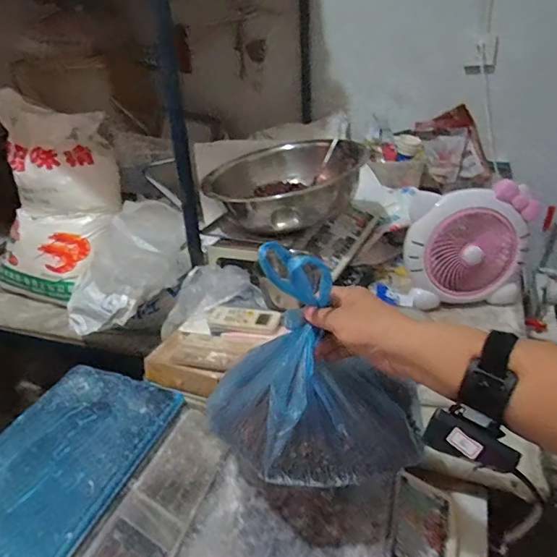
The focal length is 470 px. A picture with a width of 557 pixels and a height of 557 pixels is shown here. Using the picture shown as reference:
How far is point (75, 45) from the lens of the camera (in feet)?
5.604

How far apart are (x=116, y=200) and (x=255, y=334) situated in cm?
94.6

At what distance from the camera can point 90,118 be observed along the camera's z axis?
1.490 metres

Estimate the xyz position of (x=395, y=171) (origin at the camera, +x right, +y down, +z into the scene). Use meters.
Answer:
(0.352, -0.321, 1.406)

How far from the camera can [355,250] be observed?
3.467ft

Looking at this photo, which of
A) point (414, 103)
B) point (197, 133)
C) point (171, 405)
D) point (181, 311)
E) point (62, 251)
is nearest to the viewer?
point (171, 405)

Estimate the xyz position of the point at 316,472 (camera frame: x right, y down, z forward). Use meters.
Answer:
(0.038, 0.194, 0.467)

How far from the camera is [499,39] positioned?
146.1cm

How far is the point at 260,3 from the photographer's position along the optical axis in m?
1.518

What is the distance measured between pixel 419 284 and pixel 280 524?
1.927 ft

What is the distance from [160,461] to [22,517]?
18.1 cm

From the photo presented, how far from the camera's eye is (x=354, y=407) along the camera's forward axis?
0.501 m

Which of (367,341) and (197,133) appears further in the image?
(197,133)

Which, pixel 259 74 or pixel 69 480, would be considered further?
pixel 259 74

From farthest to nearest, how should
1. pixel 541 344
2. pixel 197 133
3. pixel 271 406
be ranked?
1. pixel 197 133
2. pixel 271 406
3. pixel 541 344

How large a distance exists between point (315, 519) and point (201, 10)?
5.179ft

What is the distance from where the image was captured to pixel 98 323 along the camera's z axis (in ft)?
3.979

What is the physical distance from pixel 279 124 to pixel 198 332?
1112mm

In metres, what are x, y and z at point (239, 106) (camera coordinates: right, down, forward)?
(-0.144, -0.638, 1.733)

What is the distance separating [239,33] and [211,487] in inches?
58.50

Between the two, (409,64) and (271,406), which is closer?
(271,406)

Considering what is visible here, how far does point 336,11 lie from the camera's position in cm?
148.4

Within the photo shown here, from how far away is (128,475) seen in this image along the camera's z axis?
0.652 meters
